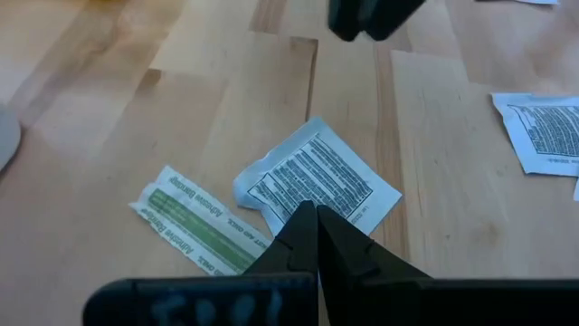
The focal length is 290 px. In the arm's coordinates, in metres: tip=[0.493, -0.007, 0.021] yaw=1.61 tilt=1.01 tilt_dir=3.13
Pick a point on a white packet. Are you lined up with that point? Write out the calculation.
White packet: pixel (316, 181)
Spot straight below the gripper: (317, 220)
Offset right in the picture ≈ 0.000 m
Offset up in the picture ≈ 0.017 m
Picture right, in the arm's axes = (cos(yaw), sin(yaw)) = (cos(1.61), sin(1.61)) = (-0.039, 0.999)
Picture up, in the arm's axes = (-sin(yaw), cos(yaw)) = (-0.999, -0.039)
Move = offset right × picture right + offset up × picture up = 0.000 × (-0.039, 0.999) + 0.017 × (-0.999, -0.039) = (-0.017, -0.001) m
New position = tip + move = (0.493, -0.007) + (-0.017, -0.001) = (0.476, -0.008) m
Distance to move = √((-0.017)² + (-0.001)²) = 0.017 m
Lined up (within 0.02 m)? 0.017 < 0.02, so yes
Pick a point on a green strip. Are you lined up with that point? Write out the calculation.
Green strip: pixel (195, 222)
Spot straight below the gripper: (317, 220)
Offset right in the picture ≈ -0.045 m
Offset up in the picture ≈ -0.002 m
Picture right, in the arm's axes = (cos(yaw), sin(yaw)) = (cos(1.61), sin(1.61)) = (-0.039, 0.999)
Picture up, in the arm's axes = (-sin(yaw), cos(yaw)) = (-0.999, -0.039)
Move = offset right × picture right + offset up × picture up = -0.045 × (-0.039, 0.999) + (-0.002) × (-0.999, -0.039) = (0.004, -0.045) m
New position = tip + move = (0.493, -0.007) + (0.004, -0.045) = (0.497, -0.052) m
Distance to move = √(0.004² + (-0.045)²) = 0.045 m
Lined up (within 0.02 m)? 0.045 ≥ 0.02, so no
